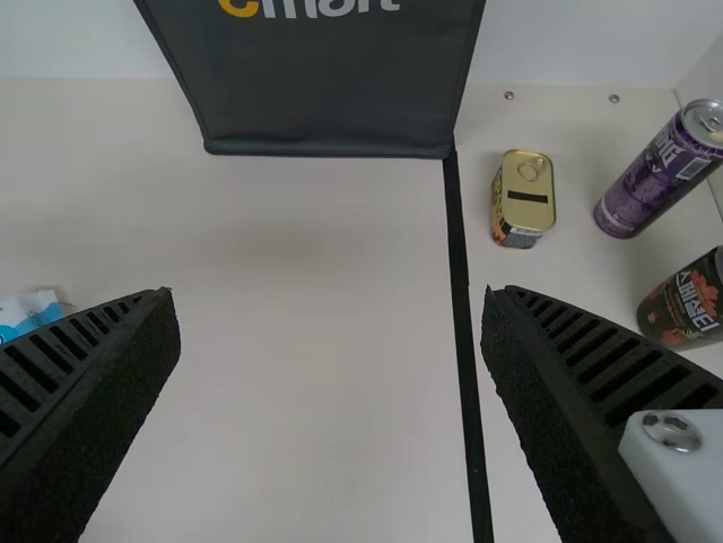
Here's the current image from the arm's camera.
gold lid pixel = (525, 192)
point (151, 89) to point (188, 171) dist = 149mm
